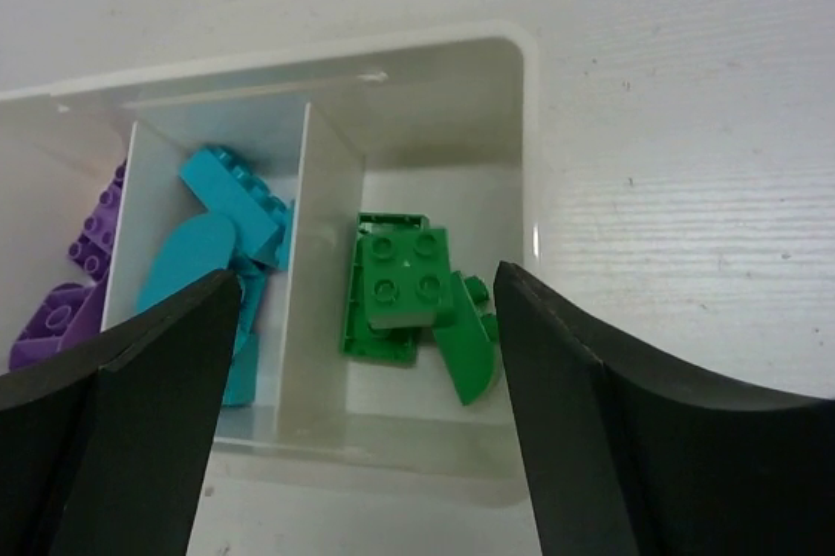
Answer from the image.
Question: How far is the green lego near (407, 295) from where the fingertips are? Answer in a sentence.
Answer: The green lego near (407, 295) lies roughly 0.076 m from the fingertips.

